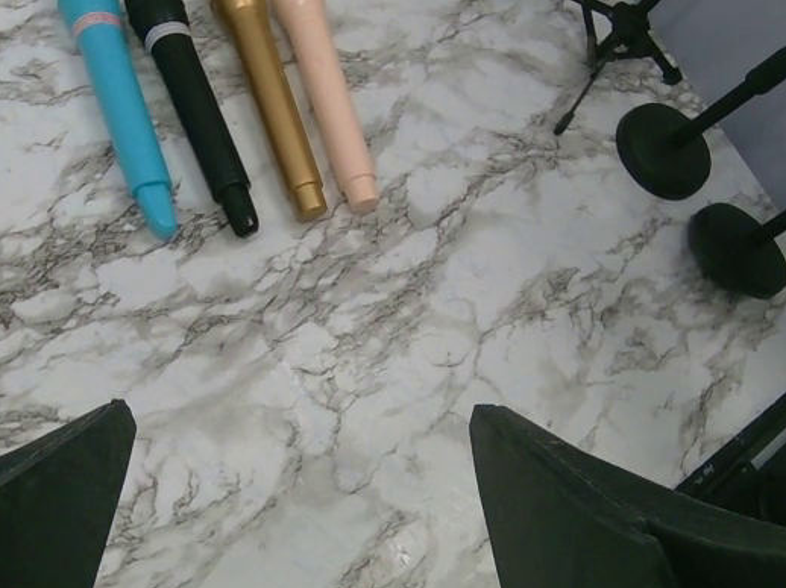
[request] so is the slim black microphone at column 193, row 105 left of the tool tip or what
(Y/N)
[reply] Y.
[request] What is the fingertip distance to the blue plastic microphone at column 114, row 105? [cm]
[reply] 37.5 cm.
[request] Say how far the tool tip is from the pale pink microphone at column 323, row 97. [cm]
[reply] 40.7 cm.
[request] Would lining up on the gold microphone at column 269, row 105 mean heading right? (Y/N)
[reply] N.
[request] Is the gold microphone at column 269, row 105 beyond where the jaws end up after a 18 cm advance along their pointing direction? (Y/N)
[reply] Y.
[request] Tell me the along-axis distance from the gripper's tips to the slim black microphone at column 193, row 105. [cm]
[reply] 34.6 cm.
